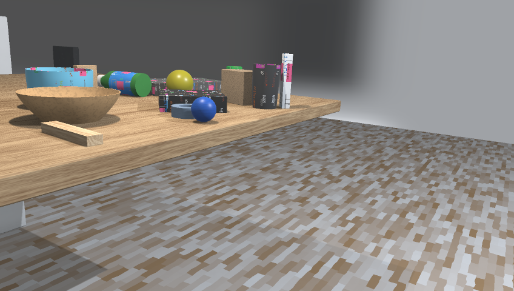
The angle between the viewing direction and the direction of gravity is 77 degrees.
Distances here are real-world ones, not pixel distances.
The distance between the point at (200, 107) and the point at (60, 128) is 0.216 m.
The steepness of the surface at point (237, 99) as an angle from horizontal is 90 degrees.
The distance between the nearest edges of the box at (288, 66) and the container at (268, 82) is 0.007 m.
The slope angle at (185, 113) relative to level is 90 degrees.
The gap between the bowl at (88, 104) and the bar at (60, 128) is 0.022 m.
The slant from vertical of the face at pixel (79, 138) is 0 degrees.
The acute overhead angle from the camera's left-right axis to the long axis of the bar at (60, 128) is 37 degrees.
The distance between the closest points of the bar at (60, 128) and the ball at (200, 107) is 0.187 m.
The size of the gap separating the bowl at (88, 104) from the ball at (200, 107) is 0.116 m.
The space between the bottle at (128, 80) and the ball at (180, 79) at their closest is 0.035 m.
